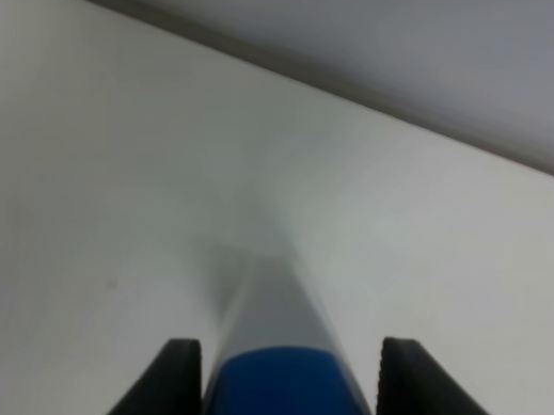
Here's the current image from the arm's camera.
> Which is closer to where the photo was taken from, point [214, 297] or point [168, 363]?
Point [168, 363].
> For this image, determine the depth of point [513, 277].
24.4 cm.
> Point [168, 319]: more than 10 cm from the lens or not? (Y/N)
Y.
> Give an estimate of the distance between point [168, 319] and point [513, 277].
12.9 cm.
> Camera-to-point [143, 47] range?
24.8 cm.
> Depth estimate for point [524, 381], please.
23.9 cm.
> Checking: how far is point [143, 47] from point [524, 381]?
18.8 cm.
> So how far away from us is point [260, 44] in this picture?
26.2 cm.
